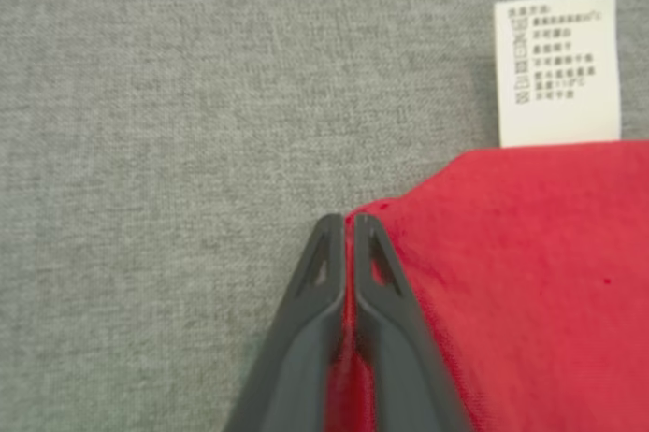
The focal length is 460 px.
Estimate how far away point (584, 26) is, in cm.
9.9
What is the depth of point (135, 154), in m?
0.099
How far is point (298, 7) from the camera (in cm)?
11.9
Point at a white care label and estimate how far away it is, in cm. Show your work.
Pixel: (555, 69)
Edge pixels: (496, 73), (618, 66)
Apparent size = sqrt((618 - 496)^2 + (73 - 66)^2) = 122 px
True size: about 2.7 cm
Distance from the camera = focal length * true size / apparent size = 460 * 2.7 / 122 = 10.2 cm
